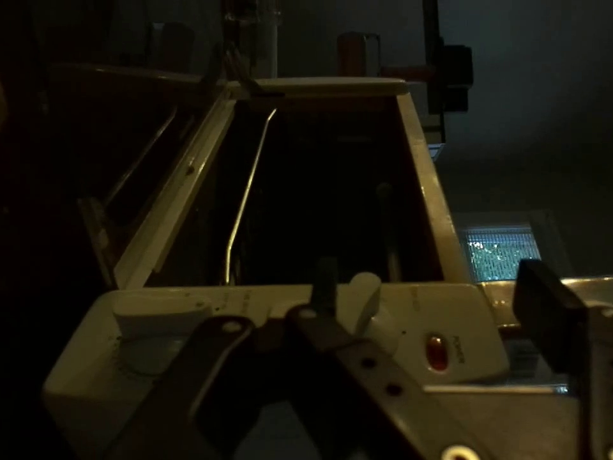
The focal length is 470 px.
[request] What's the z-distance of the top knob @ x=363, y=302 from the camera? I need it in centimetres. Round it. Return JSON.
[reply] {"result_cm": 18}
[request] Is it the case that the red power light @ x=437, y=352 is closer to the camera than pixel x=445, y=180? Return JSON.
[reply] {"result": true}
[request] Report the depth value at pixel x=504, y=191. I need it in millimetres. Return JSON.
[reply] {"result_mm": 2731}
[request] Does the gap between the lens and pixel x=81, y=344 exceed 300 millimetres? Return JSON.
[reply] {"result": false}
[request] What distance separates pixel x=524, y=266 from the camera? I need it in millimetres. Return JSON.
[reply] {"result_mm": 155}
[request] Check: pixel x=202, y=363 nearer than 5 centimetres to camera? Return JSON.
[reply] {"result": false}
